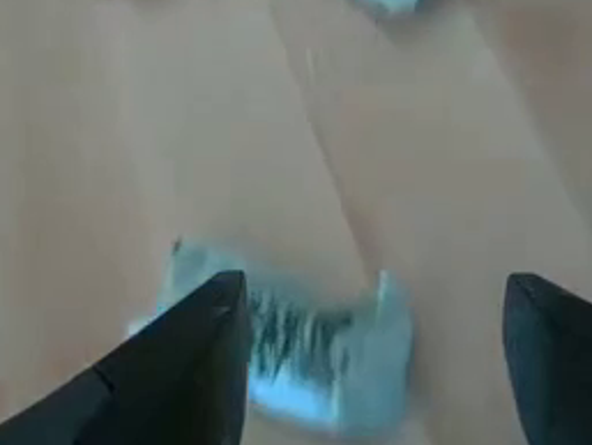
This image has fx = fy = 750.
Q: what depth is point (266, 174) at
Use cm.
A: 16.6 centimetres
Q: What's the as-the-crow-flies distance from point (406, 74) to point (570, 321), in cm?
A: 9.6 centimetres
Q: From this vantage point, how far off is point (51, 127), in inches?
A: 7.0 inches
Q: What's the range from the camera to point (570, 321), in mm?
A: 88 millimetres
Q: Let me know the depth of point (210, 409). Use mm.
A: 83 millimetres
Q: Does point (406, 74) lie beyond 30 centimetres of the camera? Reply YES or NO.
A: NO
